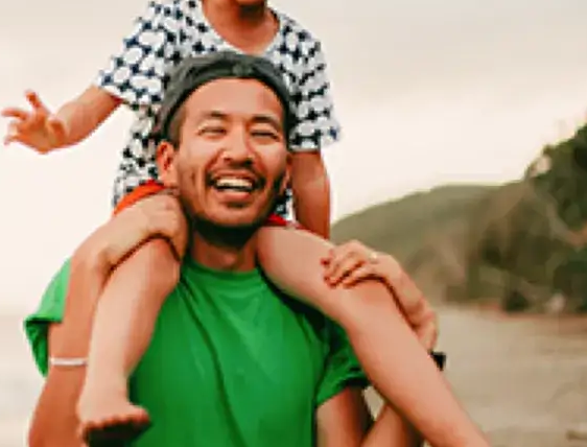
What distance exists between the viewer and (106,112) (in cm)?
162

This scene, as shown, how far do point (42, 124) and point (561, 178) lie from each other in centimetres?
522

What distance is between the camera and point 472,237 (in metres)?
6.91

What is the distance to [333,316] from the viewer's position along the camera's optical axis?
57.2 inches

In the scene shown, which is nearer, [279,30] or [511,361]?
[279,30]

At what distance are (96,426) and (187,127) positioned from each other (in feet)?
1.31

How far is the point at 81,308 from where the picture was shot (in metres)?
1.42

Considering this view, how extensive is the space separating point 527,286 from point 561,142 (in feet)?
3.79

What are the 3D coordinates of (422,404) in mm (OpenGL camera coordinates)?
(144, -203, -1387)

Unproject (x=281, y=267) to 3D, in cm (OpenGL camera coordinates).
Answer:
(-1, -5, -151)

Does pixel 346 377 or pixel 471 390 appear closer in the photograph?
pixel 346 377

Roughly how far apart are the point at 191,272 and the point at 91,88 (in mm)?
302

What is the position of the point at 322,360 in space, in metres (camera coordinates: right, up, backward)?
(0.04, -0.17, -1.53)

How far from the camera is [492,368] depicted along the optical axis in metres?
5.07

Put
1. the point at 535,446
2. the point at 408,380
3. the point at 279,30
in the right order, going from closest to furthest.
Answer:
the point at 408,380 < the point at 279,30 < the point at 535,446

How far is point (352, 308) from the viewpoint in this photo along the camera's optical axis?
4.71 ft

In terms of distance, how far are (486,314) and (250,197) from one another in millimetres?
5519

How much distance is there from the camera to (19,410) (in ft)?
23.1

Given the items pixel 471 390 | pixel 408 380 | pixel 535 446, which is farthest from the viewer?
pixel 471 390

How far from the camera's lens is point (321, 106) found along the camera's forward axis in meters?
1.76

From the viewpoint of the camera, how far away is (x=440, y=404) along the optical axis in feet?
4.54

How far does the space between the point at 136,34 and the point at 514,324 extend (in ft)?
16.6

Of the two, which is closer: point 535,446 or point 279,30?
point 279,30
